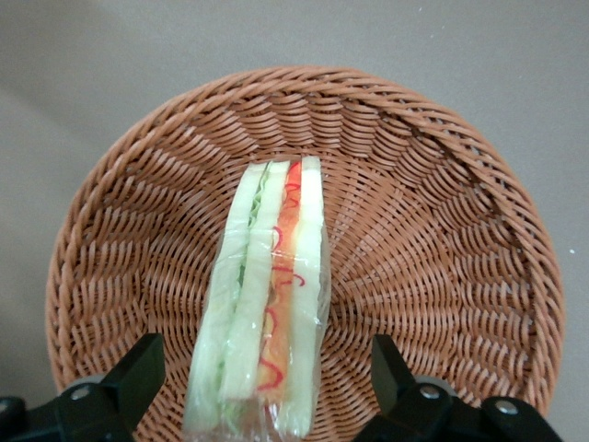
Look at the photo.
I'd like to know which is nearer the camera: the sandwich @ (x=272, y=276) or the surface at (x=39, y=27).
The sandwich @ (x=272, y=276).
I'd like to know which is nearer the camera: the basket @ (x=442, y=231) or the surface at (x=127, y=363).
The surface at (x=127, y=363).
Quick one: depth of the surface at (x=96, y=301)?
9 in.
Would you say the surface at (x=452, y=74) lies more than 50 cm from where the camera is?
No.
